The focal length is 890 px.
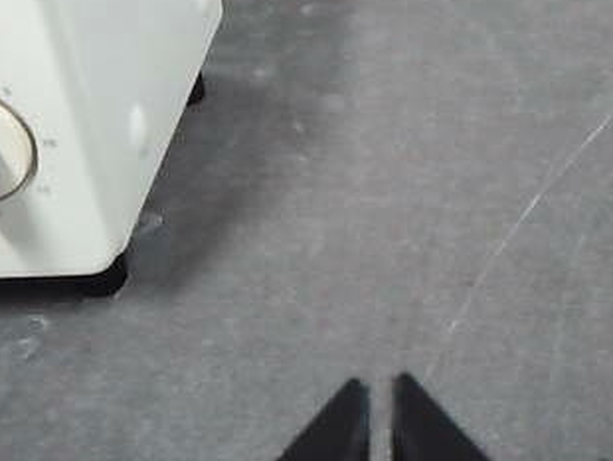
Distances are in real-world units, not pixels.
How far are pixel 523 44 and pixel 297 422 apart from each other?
273 millimetres

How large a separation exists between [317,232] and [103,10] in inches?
4.59

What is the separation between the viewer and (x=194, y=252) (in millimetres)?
346

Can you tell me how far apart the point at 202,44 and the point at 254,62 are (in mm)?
69

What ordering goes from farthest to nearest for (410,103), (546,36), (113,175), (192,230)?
(546,36)
(410,103)
(192,230)
(113,175)

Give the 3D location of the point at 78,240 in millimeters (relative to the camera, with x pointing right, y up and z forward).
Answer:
(-72, -3, 290)

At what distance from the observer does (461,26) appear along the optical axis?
1.601ft

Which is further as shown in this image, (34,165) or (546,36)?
(546,36)

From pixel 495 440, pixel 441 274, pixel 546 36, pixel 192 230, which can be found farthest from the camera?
pixel 546 36

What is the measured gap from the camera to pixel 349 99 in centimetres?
43.2

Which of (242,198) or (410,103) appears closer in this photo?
(242,198)

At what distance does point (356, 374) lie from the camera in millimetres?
285

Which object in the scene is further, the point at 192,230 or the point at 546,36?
the point at 546,36

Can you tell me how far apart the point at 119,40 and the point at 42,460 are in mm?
134

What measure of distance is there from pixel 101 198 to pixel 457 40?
258 mm

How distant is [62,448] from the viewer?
27.6 cm

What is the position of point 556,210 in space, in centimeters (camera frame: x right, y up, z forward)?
(9.8, 0.8, 34.3)

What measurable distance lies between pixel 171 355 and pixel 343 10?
0.937 ft

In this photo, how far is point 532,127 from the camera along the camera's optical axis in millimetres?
394

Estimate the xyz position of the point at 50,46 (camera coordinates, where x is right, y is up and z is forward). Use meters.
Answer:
(-0.070, 0.051, 0.250)

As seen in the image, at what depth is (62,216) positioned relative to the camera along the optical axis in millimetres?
284

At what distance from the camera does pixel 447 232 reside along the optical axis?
340mm

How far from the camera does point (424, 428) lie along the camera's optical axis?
0.103 metres
